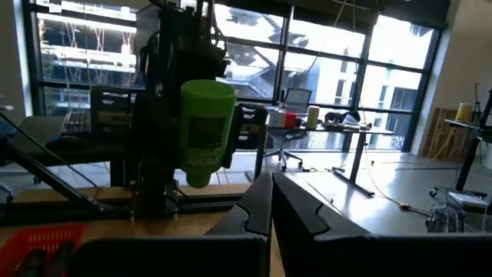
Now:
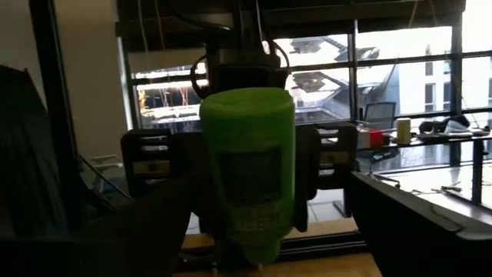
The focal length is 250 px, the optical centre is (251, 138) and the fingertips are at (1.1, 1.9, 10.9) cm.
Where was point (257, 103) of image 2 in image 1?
[216, 92]
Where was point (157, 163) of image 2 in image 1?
[120, 115]
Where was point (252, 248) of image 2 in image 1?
[195, 177]
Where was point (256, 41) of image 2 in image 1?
[208, 32]
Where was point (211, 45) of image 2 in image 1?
[166, 23]
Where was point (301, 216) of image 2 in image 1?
[226, 160]
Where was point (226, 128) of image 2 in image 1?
[197, 103]
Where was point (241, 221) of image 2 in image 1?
[192, 158]
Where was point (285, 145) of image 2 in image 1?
[227, 117]
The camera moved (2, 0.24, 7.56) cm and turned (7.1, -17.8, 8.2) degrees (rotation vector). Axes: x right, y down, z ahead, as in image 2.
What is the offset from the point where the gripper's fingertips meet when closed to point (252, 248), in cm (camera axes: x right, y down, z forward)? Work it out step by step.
Same point in image 1: (195, 177)
Lens distortion: small
Corrected for the turn = (195, 177) rotated by (-7.1, 17.8, -8.2) degrees = (281, 211)
Shift in y = 211 - 248 = -37 px
Pixels from centre = 211 - 138 = 73 px
Depth = (focal length × move down - pixels from centre × move ahead) / shift = (250 × 0.24 - 73 × 7.56) / (-37) = (60 - 551.88) / (-37) = -491.88 / (-37) = 13.3 cm
Right of the camera = (x - centre x) × depth / focal length = (252 - 251) × 13.3 / 250 = 0.1 cm
Down from the camera = (y - centre y) × depth / focal length = (248 - 138) × 13.3 / 250 = 5.9 cm
From the fingertips = (right, down, depth) - fingertips = (0.1, 5.9, 13.3) - (1.1, 1.9, 10.9) = (-1.0, 4.0, 2.4) cm
If I closed now, would that point be between the fingertips? no
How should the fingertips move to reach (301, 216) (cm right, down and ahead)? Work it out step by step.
Same point in image 1: (226, 160)
Lens distortion: small
Corrected for the turn = (226, 160) rotated by (-7.1, 17.8, -8.2) degrees = (311, 190)
Shift in y = 190 - 216 = -26 px
Pixels from centre = 190 - 138 = 52 px
Depth = (focal length × move down - pixels from centre × move ahead) / shift = (250 × 0.24 - 52 × 7.56) / (-26) = (60 - 393.12) / (-26) = -333.12 / (-26) = 12.8 cm
Right of the camera = (x - centre x) × depth / focal length = (301 - 251) × 12.8 / 250 = 2.6 cm
Down from the camera = (y - centre y) × depth / focal length = (216 - 138) × 12.8 / 250 = 4.0 cm
From the fingertips = (right, down, depth) - fingertips = (2.6, 4.0, 12.8) - (1.1, 1.9, 10.9) = (1.5, 2.1, 1.9) cm
If I closed now, would that point be between the fingertips? no
